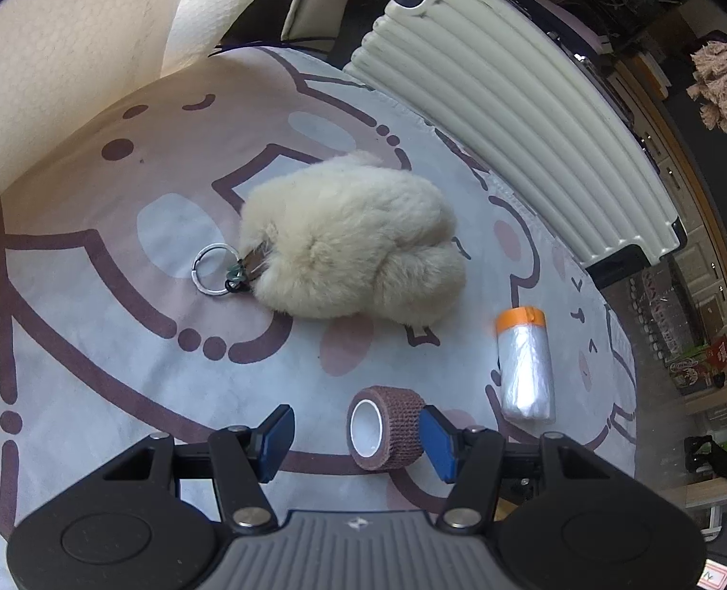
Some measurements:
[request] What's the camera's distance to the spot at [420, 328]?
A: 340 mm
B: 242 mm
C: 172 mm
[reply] B
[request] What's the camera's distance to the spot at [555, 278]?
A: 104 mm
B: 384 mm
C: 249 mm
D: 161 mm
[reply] B
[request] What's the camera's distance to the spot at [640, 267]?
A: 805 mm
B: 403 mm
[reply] B
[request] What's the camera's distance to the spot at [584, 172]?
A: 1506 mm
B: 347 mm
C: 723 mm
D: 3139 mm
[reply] B
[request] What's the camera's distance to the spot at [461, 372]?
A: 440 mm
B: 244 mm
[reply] B
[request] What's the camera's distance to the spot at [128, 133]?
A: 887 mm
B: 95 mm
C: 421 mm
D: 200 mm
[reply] D
